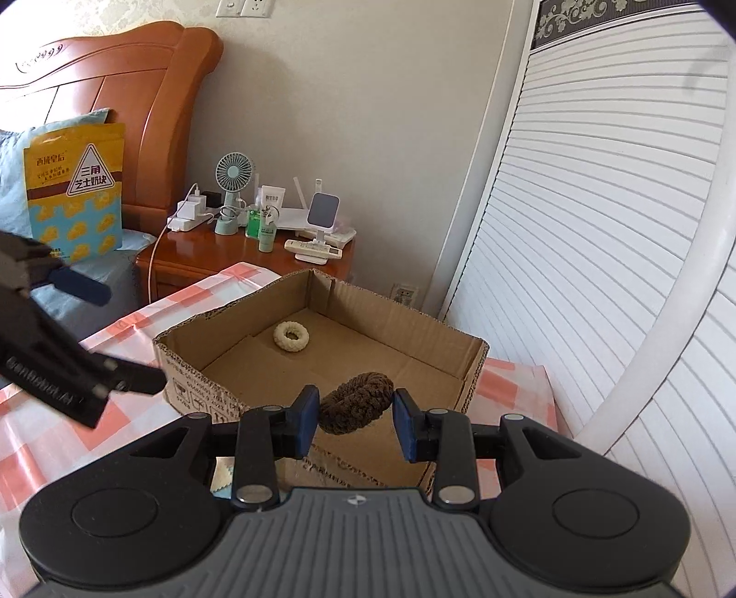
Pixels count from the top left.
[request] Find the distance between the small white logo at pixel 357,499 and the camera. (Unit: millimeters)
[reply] 56 millimeters.
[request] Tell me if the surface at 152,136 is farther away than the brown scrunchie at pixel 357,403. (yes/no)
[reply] Yes.
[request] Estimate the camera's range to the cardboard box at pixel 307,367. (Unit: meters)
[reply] 0.37 meters.
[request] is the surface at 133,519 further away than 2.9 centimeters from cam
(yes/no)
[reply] Yes.
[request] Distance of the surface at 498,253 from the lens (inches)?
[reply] 30 inches.
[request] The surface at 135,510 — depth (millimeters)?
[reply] 44 millimeters.
